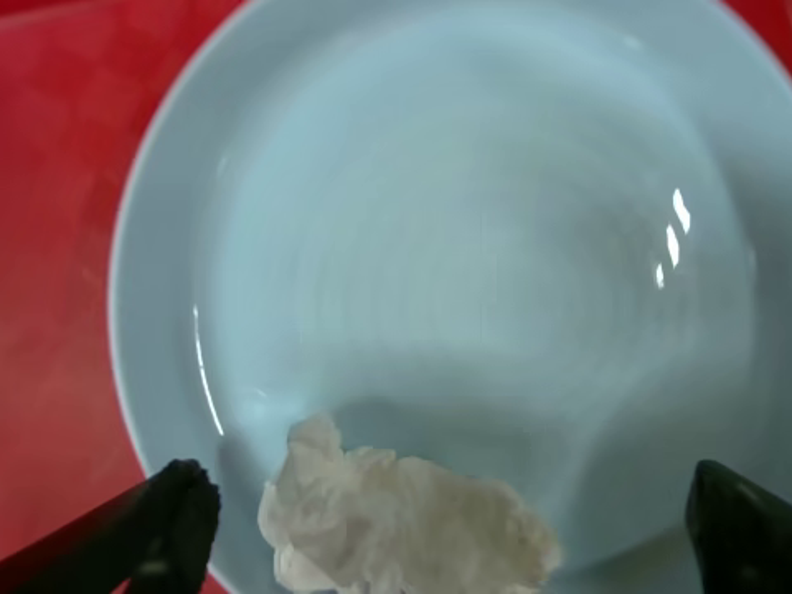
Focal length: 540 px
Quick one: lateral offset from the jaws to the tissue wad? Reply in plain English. The lateral offset of the tissue wad from the gripper fingertips is 0.6 inches left.
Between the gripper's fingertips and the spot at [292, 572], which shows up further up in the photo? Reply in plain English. The gripper's fingertips are further up in the photo.
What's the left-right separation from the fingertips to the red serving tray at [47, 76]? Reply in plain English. The lateral shift required before the jaws line up with the red serving tray is 3.8 inches left.
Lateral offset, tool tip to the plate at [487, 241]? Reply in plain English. Taken left-right from the claw, the plate is located 0.4 inches right.
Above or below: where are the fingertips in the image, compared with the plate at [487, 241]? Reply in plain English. The fingertips appear below the plate at [487, 241] in the image.
